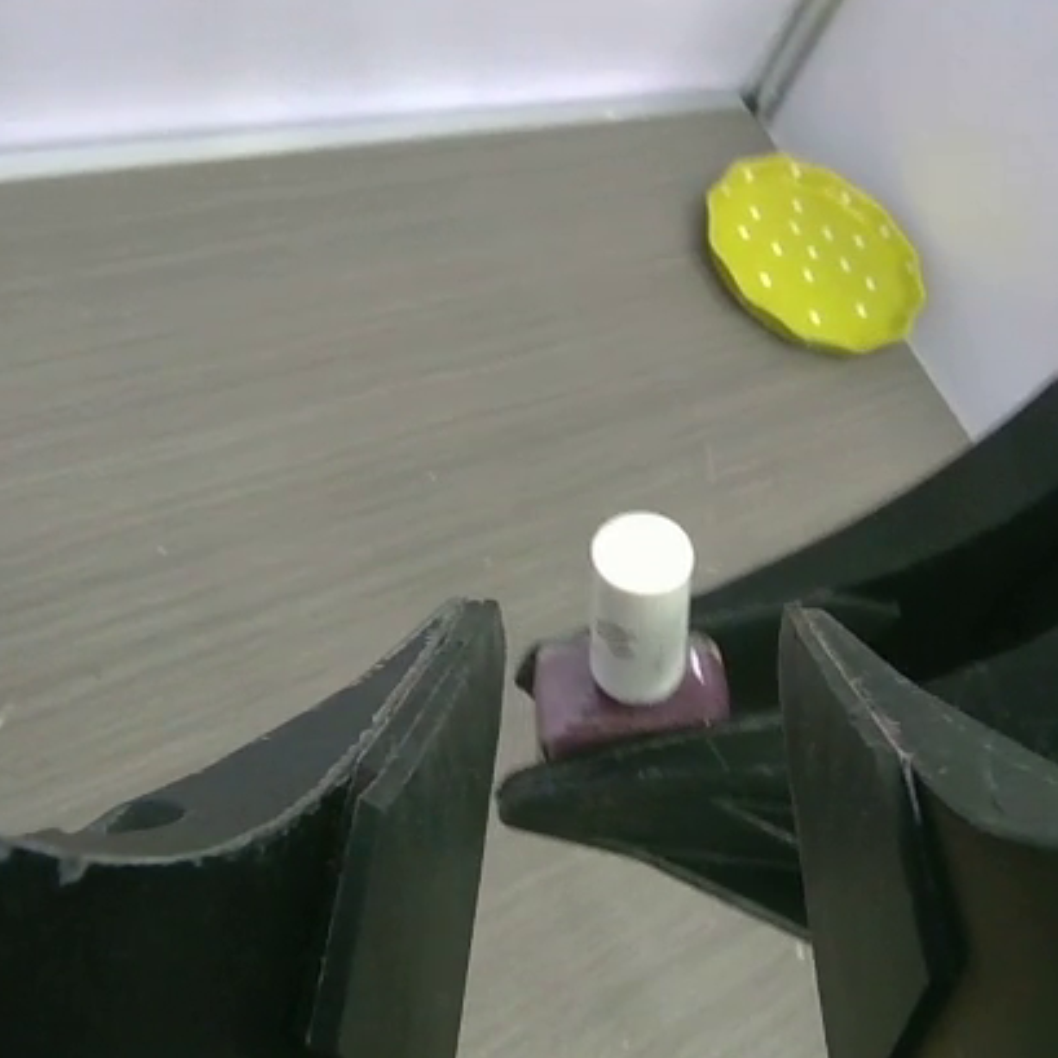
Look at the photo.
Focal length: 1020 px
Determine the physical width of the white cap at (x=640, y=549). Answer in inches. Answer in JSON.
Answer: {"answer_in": 0.6}
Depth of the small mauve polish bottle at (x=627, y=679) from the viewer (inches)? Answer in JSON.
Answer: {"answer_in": 6.7}
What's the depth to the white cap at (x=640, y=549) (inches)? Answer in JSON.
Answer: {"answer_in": 6.0}
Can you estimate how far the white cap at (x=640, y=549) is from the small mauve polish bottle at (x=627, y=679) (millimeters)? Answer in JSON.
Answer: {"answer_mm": 28}
